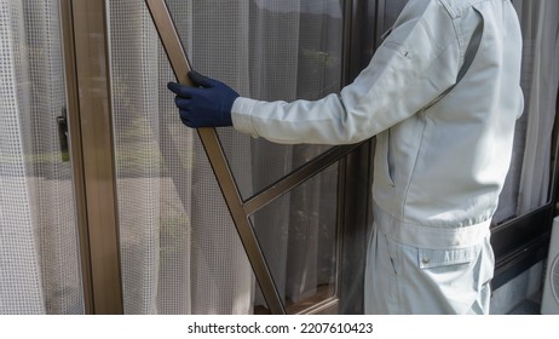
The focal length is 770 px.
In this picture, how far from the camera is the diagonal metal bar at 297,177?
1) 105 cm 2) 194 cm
2) 194 cm
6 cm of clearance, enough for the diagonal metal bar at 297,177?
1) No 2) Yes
2) Yes
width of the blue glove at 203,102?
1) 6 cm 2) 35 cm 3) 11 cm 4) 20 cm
3) 11 cm
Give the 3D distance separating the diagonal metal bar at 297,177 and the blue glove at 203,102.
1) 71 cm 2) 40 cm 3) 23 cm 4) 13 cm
2) 40 cm
